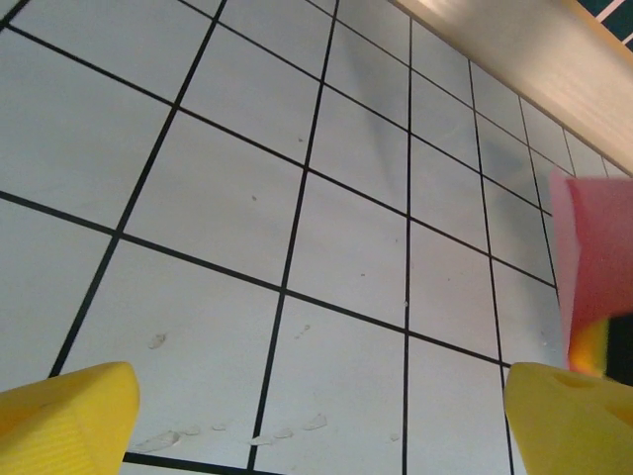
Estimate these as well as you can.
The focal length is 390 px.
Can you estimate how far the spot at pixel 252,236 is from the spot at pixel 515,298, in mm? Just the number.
260

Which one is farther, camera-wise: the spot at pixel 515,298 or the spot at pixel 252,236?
spot at pixel 515,298

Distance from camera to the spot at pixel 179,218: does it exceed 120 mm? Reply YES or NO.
YES.

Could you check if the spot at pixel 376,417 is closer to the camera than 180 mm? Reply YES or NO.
NO.

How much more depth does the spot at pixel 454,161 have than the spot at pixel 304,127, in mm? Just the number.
91

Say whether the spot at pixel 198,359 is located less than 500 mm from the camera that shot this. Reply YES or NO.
YES.

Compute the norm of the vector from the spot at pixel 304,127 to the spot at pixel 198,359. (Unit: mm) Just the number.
193

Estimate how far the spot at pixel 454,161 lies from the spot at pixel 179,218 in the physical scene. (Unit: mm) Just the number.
290

